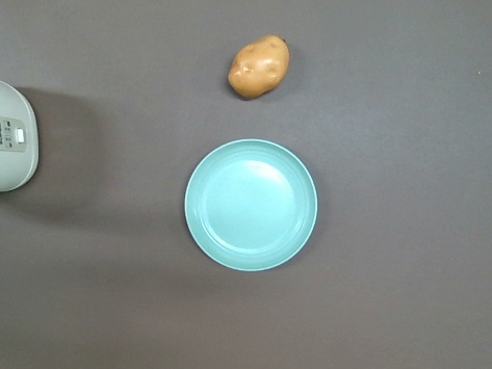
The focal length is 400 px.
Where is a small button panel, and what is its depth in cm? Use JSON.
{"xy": [11, 134], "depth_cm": 51.8}
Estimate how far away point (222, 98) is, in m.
0.594
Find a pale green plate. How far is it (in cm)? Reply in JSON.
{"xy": [251, 205], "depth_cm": 61.4}
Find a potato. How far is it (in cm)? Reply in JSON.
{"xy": [259, 66], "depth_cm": 53.4}
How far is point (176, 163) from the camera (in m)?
0.614
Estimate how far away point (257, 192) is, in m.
0.610
